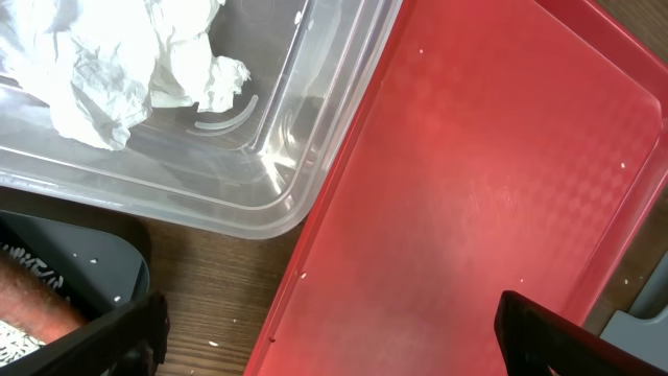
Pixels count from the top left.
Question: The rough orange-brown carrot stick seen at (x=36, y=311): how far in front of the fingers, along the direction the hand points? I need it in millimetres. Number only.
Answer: 63

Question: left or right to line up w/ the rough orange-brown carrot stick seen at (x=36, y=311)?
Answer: left

